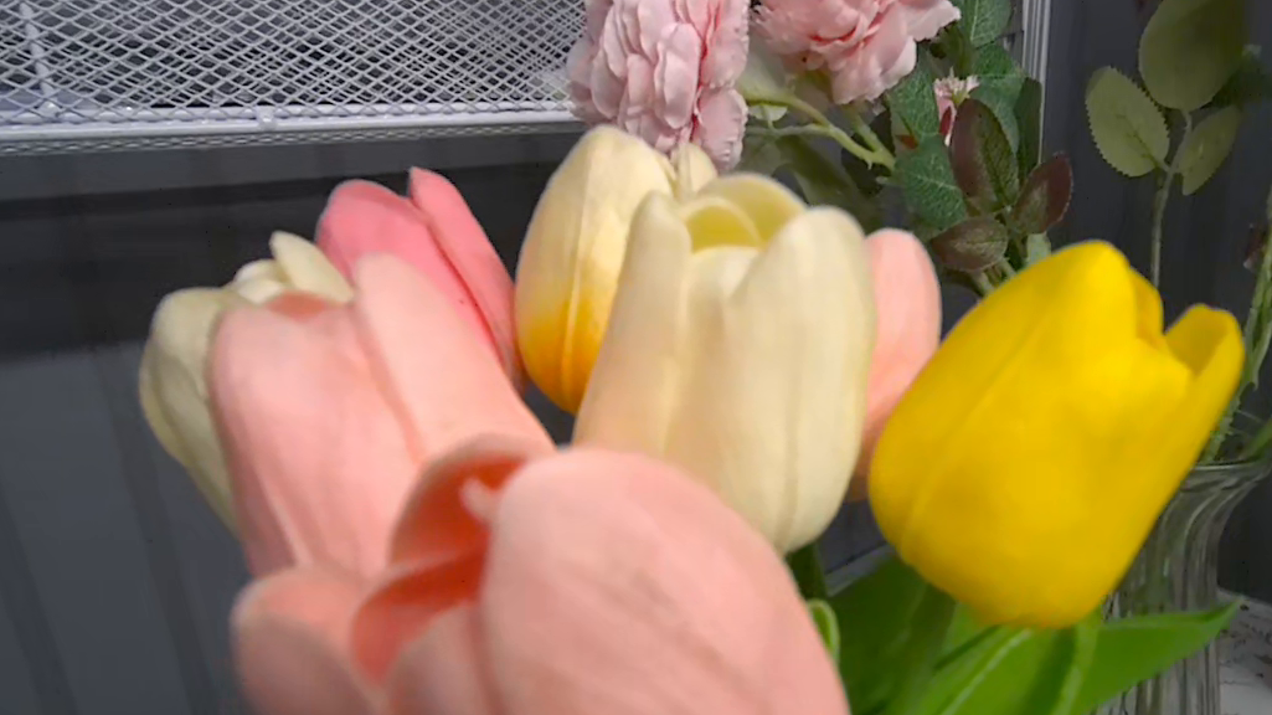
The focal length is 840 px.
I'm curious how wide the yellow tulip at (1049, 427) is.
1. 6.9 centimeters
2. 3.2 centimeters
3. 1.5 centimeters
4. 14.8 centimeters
2.
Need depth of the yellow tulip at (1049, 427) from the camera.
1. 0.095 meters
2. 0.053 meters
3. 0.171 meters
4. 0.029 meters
1.
